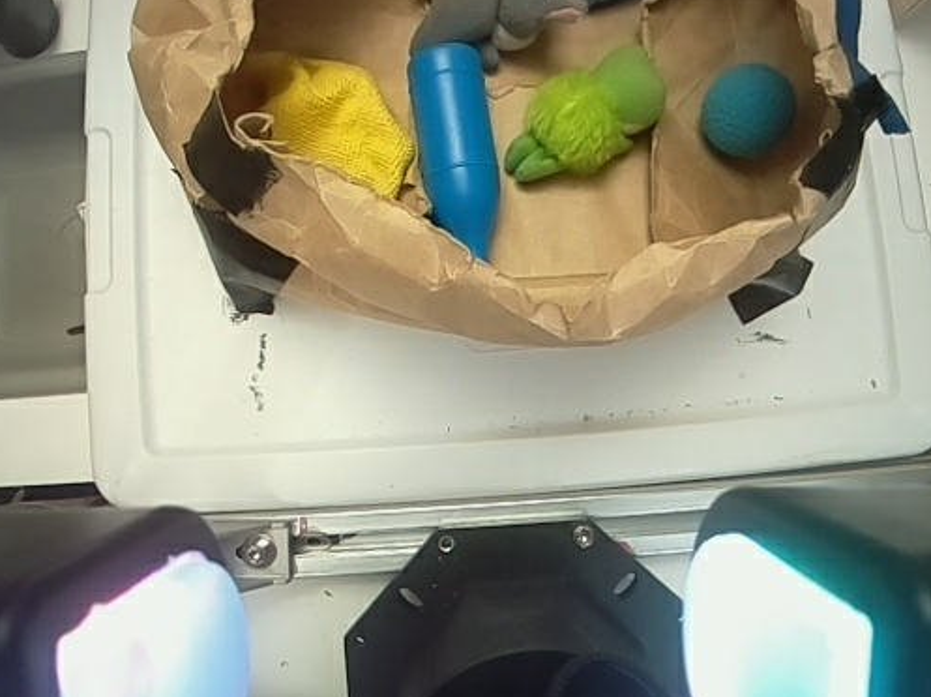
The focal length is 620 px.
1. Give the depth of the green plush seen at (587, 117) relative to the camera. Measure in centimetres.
about 25.8 cm
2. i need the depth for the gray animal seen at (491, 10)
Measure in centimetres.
about 26.8 cm
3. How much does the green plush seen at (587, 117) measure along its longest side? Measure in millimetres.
about 74 mm
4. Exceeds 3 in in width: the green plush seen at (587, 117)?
no
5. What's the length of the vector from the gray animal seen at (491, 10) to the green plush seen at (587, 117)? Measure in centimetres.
about 6.5 cm
